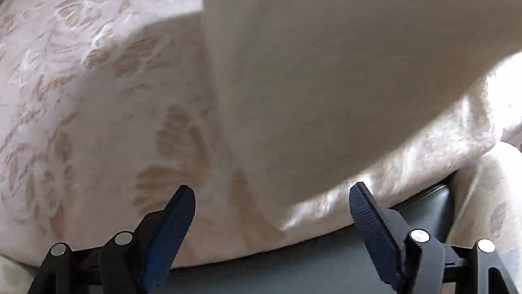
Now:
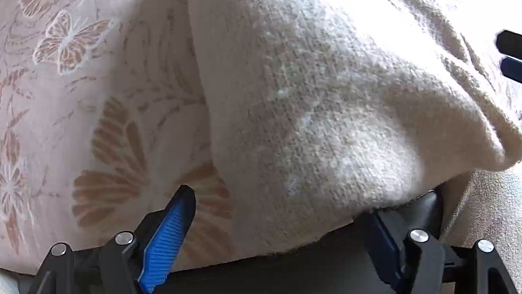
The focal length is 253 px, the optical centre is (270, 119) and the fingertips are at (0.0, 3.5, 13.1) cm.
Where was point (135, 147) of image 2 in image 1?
[197, 146]
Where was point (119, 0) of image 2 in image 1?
[166, 20]
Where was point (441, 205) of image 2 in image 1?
[452, 199]
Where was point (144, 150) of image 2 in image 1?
[206, 148]
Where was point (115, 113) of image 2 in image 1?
[177, 116]
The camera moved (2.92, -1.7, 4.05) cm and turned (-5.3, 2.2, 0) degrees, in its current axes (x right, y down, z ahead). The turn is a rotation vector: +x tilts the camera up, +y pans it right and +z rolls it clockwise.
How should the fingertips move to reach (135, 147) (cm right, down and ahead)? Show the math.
In image 1: (197, 146)
Lens distortion: too large to triangulate
Depth by eye ≈ 16.1 cm
Right of the camera ≈ -9.7 cm
Down from the camera ≈ 2.0 cm
Offset = (right, down, depth) - fingertips = (-9.7, 2.0, 16.1) - (0.0, 3.5, 13.1) = (-9.7, -1.5, 3.0) cm
Between the fingers? no
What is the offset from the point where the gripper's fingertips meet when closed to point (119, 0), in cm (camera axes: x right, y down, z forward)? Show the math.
In image 1: (166, 20)
Lens distortion: too large to triangulate
Depth by eye ≈ 22.3 cm
Right of the camera ≈ -16.9 cm
Down from the camera ≈ -13.3 cm
Offset = (right, down, depth) - fingertips = (-16.9, -13.3, 22.3) - (0.0, 3.5, 13.1) = (-16.9, -16.8, 9.2) cm
Between the fingers? no
